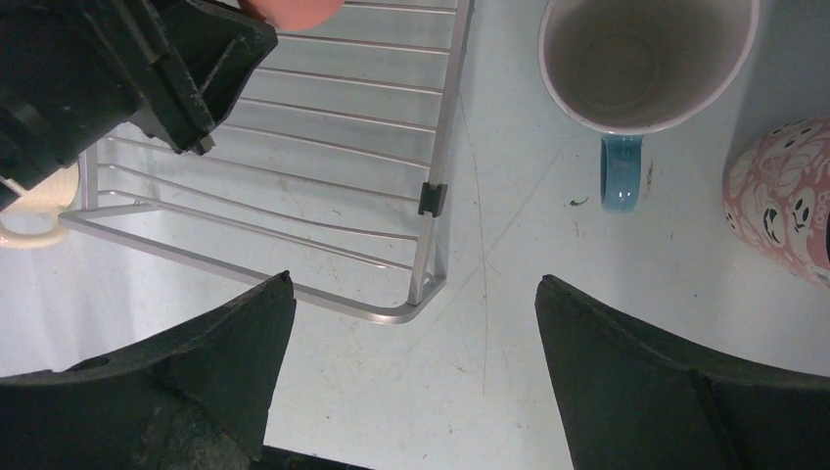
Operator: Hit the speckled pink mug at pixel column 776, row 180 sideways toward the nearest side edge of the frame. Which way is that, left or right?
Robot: right
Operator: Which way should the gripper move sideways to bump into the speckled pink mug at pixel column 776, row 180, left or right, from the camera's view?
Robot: right
